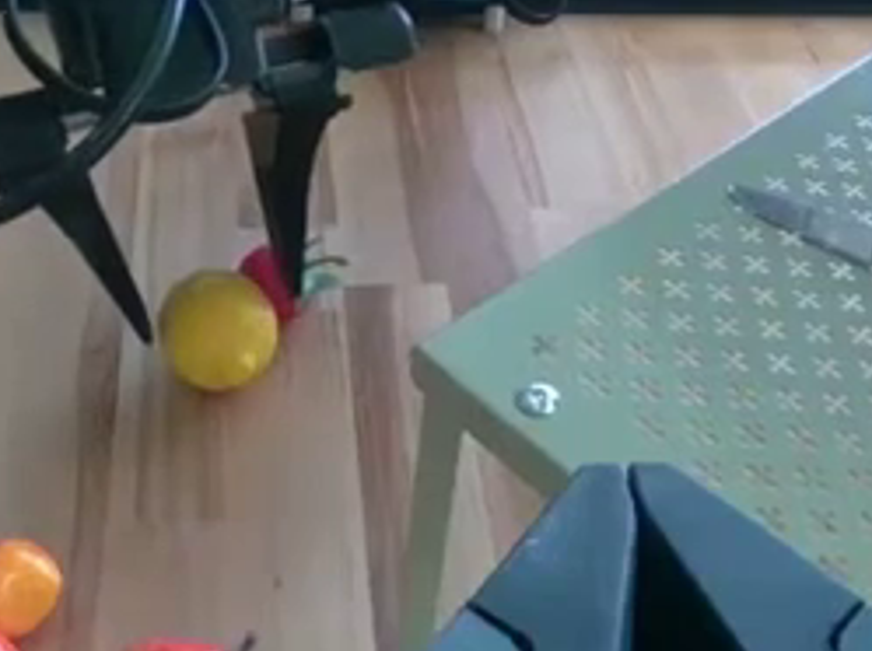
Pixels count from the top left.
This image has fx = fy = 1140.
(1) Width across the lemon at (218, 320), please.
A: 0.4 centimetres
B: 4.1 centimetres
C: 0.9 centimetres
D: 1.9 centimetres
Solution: B
